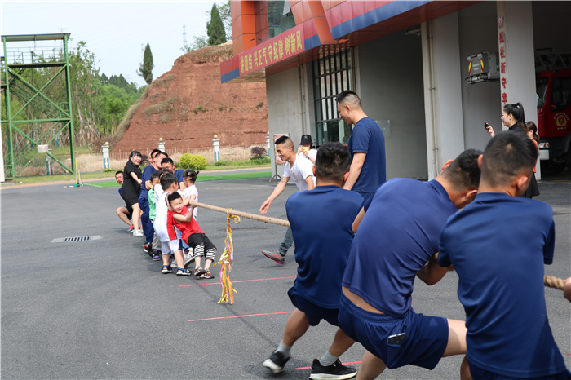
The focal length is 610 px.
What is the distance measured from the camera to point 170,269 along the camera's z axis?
9.32 meters

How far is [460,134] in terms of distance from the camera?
1911 centimetres

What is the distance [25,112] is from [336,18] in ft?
187

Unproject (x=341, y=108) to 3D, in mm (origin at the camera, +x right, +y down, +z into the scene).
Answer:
(616, -903, 6723)

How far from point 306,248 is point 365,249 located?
979 mm

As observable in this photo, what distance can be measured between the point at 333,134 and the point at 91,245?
47.8 ft

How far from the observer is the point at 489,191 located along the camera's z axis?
8.94 feet

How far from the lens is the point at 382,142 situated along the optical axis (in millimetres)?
6664

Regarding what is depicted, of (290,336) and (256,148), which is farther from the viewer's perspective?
(256,148)

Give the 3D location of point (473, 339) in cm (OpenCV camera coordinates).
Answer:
(85, 68, 275)

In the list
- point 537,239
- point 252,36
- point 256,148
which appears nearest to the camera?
point 537,239

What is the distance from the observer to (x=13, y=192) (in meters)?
32.6

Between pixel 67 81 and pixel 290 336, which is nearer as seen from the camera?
pixel 290 336

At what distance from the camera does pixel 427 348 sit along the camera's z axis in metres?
3.29

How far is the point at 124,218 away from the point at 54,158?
3899 cm

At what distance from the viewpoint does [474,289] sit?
8.86ft

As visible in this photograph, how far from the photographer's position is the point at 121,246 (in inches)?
480

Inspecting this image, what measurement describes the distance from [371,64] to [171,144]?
57037 mm

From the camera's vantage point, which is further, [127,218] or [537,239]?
[127,218]

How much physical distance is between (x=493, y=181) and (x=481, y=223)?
0.21 metres

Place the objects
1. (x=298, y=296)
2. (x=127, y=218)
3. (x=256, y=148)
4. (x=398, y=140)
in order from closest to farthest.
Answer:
1. (x=298, y=296)
2. (x=127, y=218)
3. (x=398, y=140)
4. (x=256, y=148)

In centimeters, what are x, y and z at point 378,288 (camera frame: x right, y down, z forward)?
(49, 52, 324)

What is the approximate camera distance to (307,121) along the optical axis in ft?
88.0
